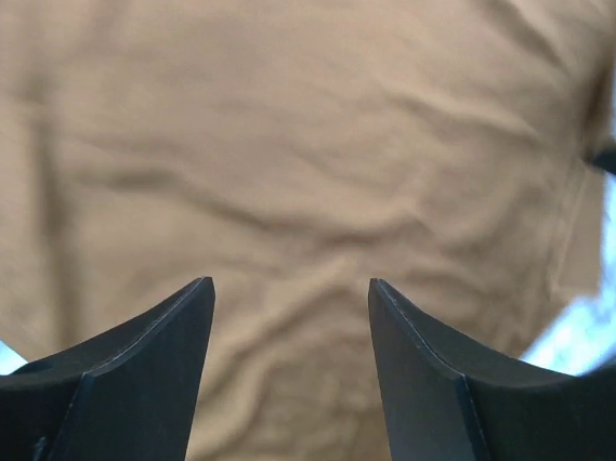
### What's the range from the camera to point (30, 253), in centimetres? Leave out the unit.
18.9

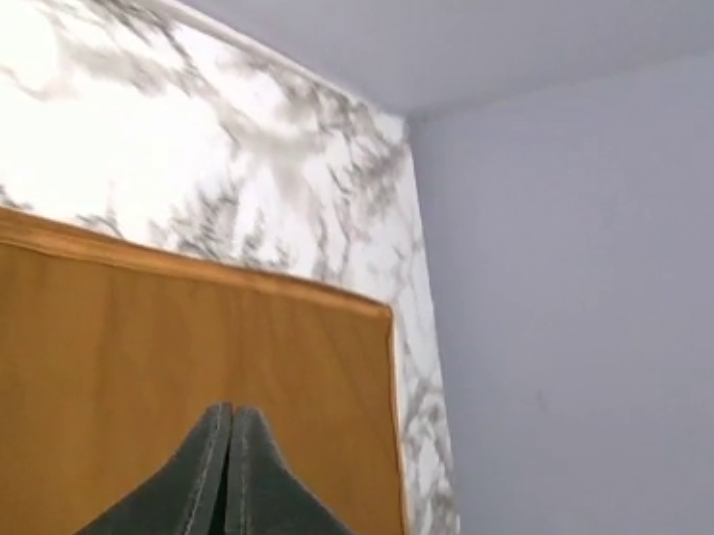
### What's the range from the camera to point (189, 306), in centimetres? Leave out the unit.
30.2

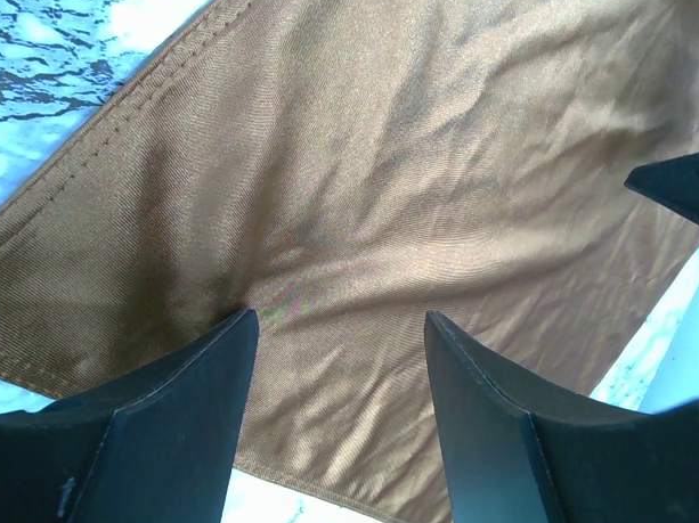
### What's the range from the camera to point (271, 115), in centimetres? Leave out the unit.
13.0

